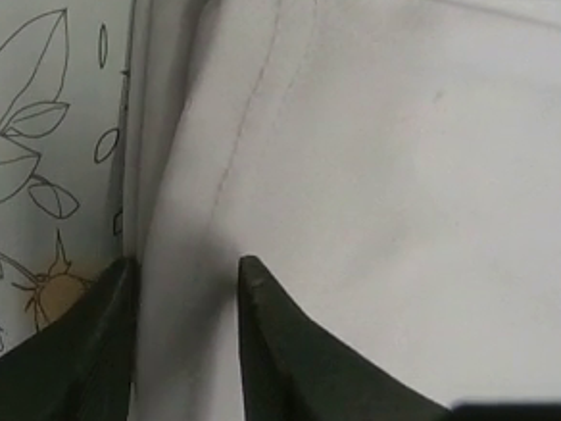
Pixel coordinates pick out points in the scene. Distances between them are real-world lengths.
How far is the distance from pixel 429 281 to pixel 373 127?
38mm

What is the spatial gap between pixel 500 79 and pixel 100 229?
0.087 meters

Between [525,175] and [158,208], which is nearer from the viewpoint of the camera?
[158,208]

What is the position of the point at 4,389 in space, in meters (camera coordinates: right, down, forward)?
(-0.030, 0.020, 0.081)

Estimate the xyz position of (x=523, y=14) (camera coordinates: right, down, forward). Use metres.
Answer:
(0.048, -0.040, 0.156)

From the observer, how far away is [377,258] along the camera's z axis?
0.163m

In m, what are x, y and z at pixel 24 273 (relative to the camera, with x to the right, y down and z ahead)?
(-0.050, 0.012, 0.144)

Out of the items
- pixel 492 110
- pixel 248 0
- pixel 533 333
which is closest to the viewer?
pixel 248 0

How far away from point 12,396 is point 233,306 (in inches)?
3.05

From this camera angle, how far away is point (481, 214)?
16.8 cm

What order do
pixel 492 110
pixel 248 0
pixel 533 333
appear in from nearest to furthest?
pixel 248 0 → pixel 492 110 → pixel 533 333

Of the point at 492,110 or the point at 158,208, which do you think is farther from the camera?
the point at 492,110

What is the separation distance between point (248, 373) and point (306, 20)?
64 mm

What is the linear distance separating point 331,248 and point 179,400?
0.044 metres

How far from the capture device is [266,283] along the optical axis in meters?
0.129

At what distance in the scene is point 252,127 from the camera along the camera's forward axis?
14.2 cm

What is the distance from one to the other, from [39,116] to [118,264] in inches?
1.23

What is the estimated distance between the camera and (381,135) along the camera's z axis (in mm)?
153

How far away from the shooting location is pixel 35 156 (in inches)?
5.42

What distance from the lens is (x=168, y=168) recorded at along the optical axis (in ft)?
0.455

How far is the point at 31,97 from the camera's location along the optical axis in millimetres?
134

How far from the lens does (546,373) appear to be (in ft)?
0.615
